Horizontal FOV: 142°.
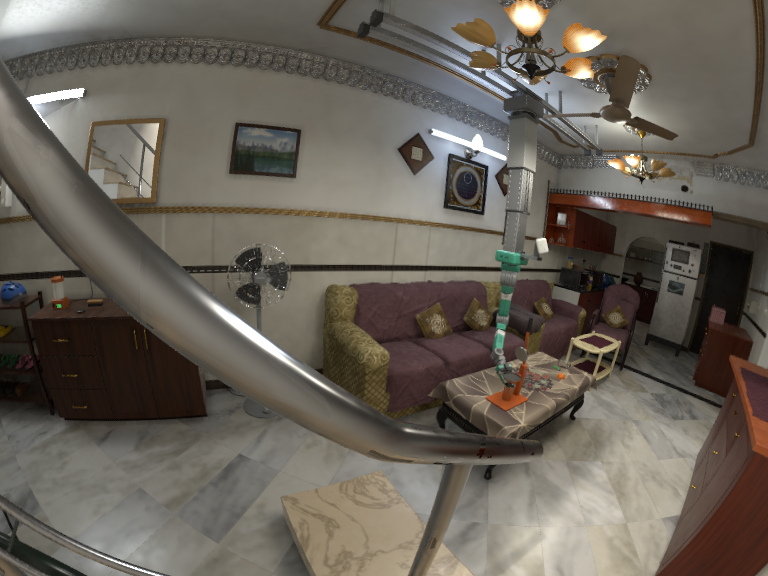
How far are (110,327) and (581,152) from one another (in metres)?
5.08

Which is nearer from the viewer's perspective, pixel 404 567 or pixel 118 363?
pixel 404 567

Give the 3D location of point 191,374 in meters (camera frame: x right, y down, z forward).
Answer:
(-1.222, 0.549, 1.658)

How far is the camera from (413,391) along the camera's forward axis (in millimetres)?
2062

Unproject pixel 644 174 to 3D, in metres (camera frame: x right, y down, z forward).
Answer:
(2.470, -1.076, 2.072)

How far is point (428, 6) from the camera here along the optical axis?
1.22 metres

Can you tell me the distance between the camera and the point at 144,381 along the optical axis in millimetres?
1497

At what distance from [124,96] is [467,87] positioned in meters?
2.73

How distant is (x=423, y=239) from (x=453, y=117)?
1280 mm

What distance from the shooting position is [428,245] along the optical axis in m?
2.90

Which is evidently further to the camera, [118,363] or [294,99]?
[294,99]

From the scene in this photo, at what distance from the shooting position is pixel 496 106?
100.59 inches

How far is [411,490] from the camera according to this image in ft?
4.80

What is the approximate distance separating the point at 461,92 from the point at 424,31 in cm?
135.8

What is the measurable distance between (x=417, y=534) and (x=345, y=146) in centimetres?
253.7

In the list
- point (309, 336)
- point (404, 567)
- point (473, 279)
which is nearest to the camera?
point (404, 567)

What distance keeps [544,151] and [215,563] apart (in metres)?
4.92

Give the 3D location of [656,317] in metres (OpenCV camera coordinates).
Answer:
(4.578, 0.496, 3.786)

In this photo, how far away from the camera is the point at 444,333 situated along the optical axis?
8.671 feet

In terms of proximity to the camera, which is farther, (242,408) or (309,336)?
(309,336)

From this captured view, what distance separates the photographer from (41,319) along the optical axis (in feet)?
3.40

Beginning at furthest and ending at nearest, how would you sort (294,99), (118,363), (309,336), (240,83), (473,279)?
(473,279)
(309,336)
(294,99)
(240,83)
(118,363)

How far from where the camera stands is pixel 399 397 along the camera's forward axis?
2015mm
